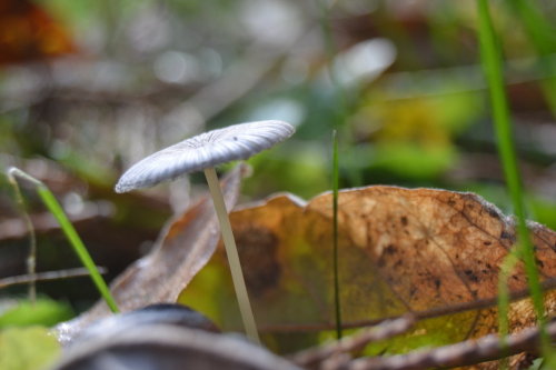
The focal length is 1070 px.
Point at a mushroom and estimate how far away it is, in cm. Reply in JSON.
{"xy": [207, 160], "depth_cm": 15.4}
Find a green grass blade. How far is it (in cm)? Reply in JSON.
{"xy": [335, 228], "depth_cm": 18.1}
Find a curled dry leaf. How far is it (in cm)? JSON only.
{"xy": [165, 260], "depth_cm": 21.3}
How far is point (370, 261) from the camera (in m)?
0.20
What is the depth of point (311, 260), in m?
0.20
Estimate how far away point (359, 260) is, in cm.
19.6
